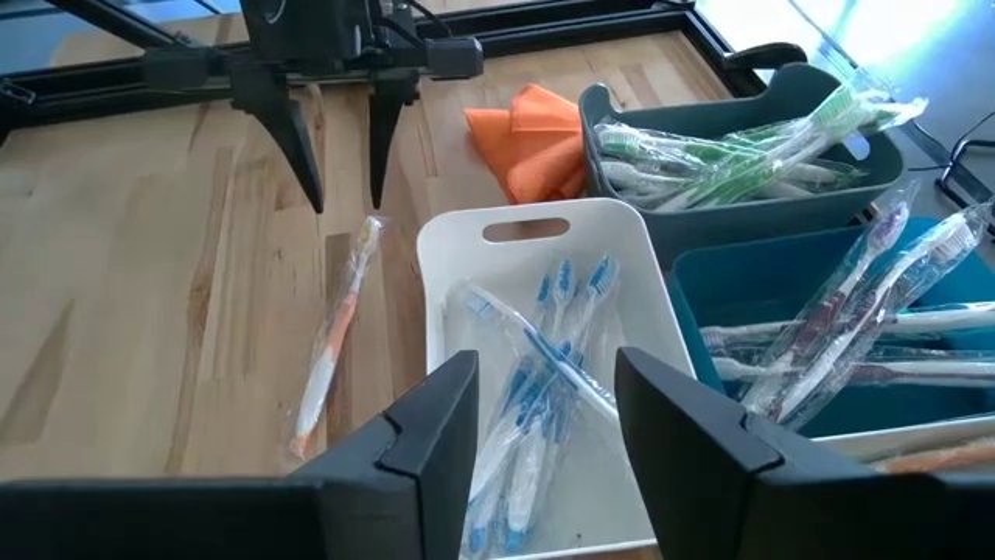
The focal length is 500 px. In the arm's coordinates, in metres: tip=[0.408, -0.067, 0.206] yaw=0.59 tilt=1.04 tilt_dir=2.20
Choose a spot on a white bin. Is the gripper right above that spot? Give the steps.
White bin: pixel (596, 521)
Spot straight below the gripper: (552, 553)
Offset right in the picture: about 0.025 m
Offset up in the picture: about 0.014 m
Picture right, in the arm's axes = (cos(yaw), sin(yaw)) = (cos(0.59), sin(0.59)) = (0.831, 0.556)
Picture up, in the arm's axes = (-sin(yaw), cos(yaw)) = (-0.556, 0.831)
Move = offset right * picture right + offset up * picture up = 0.025 * (0.831, 0.556) + 0.014 * (-0.556, 0.831) = (0.013, 0.026) m
Target = tip + move = (0.408, -0.067) + (0.013, 0.026) = (0.421, -0.041) m
Length of the move = sqrt(0.013^2 + 0.026^2) = 0.029 m
Lined up (within 0.02 m)? 0.029 >= 0.02, so no
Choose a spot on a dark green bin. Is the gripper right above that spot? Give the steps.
Dark green bin: pixel (695, 227)
Spot straight below the gripper: (552, 553)
Offset right in the picture: about 0.098 m
Offset up in the picture: about 0.169 m
Picture right, in the arm's axes = (cos(yaw), sin(yaw)) = (cos(0.59), sin(0.59)) = (0.831, 0.556)
Picture up, in the arm's axes = (-sin(yaw), cos(yaw)) = (-0.556, 0.831)
Move = offset right * picture right + offset up * picture up = 0.098 * (0.831, 0.556) + 0.169 * (-0.556, 0.831) = (-0.013, 0.195) m
Target = tip + move = (0.408, -0.067) + (-0.013, 0.195) = (0.395, 0.128) m
Length of the move = sqrt((-0.013)^2 + 0.195^2) = 0.195 m
Lined up (within 0.02 m)? 0.195 >= 0.02, so no
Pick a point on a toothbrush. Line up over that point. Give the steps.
Toothbrush: pixel (952, 240)
Spot straight below the gripper: (552, 553)
Offset right in the picture: about 0.239 m
Offset up in the picture: about 0.146 m
Picture right, in the arm's axes = (cos(yaw), sin(yaw)) = (cos(0.59), sin(0.59)) = (0.831, 0.556)
Picture up, in the arm's axes = (-sin(yaw), cos(yaw)) = (-0.556, 0.831)
Move = offset right * picture right + offset up * picture up = 0.239 * (0.831, 0.556) + 0.146 * (-0.556, 0.831) = (0.117, 0.254) m
Target = tip + move = (0.408, -0.067) + (0.117, 0.254) = (0.525, 0.187) m
Length of the move = sqrt(0.117^2 + 0.254^2) = 0.280 m
Lined up before the move (within 0.02 m)? 0.280 >= 0.02, so no
